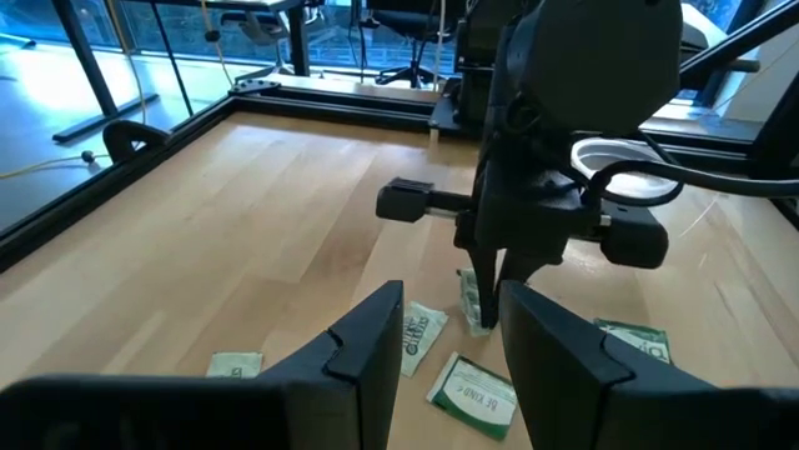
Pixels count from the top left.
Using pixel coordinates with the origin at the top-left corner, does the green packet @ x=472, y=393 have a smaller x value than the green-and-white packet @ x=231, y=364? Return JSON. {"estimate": "no"}
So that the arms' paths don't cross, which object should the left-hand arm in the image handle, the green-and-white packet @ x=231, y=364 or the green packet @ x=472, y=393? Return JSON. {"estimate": "the green-and-white packet"}
